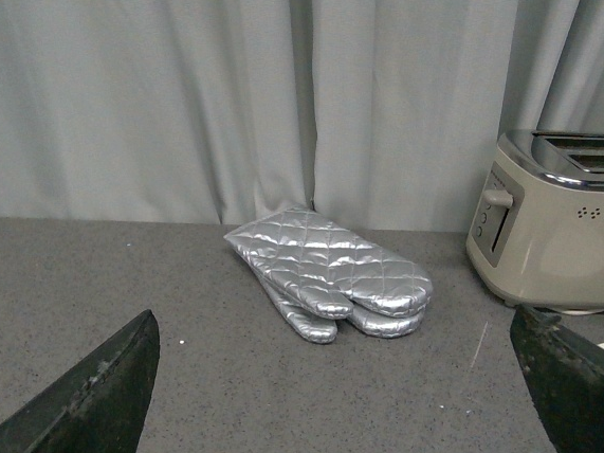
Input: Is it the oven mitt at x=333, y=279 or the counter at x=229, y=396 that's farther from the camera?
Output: oven mitt
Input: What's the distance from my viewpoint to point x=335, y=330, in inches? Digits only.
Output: 18.7
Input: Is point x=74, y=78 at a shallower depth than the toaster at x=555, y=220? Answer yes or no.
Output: No.
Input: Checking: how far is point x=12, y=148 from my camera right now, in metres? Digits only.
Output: 0.631
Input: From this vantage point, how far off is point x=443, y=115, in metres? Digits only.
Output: 0.595
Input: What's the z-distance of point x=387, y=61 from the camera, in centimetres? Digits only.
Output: 57.2
